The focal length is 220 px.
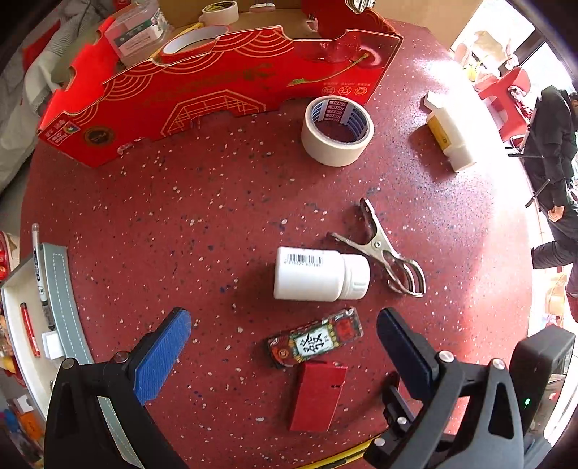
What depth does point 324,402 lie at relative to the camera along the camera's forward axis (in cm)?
13.8

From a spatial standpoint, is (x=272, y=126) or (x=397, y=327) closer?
(x=397, y=327)

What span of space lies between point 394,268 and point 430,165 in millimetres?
111

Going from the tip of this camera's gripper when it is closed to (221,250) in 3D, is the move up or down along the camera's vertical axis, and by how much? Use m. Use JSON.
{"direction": "up", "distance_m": 0.031}

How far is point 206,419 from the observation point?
142 millimetres

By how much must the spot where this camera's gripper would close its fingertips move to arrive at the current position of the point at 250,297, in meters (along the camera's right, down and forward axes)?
(-0.023, 0.001, 0.024)

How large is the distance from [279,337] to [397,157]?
178 millimetres

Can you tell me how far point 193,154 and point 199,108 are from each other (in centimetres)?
4.0

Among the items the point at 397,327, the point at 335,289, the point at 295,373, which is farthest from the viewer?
the point at 295,373

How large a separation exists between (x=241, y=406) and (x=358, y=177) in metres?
0.211

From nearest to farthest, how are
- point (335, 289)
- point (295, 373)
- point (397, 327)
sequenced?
point (397, 327), point (335, 289), point (295, 373)

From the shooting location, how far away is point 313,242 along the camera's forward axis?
0.160 metres

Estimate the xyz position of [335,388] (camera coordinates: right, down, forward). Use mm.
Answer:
(39, 107, 139)

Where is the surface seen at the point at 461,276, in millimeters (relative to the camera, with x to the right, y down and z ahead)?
(170, 28, 161)

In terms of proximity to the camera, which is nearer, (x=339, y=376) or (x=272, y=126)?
(x=339, y=376)

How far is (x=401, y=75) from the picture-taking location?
18.2 centimetres

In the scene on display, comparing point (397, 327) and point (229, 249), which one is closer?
point (397, 327)

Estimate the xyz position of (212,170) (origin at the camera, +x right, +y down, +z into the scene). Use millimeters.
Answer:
(-56, -60, 164)

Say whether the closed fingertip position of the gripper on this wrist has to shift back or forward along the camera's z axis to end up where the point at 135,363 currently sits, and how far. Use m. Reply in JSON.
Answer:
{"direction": "back", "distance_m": 0.071}

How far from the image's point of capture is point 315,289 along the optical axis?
128 mm

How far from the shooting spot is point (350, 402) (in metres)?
0.148

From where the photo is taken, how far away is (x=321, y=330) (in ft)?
0.473

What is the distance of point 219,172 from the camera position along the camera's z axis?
6.43 inches

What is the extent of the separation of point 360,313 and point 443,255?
0.313 feet

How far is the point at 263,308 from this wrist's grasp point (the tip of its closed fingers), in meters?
0.029

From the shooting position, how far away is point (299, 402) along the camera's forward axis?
13.8 cm

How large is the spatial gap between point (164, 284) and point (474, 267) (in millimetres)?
285
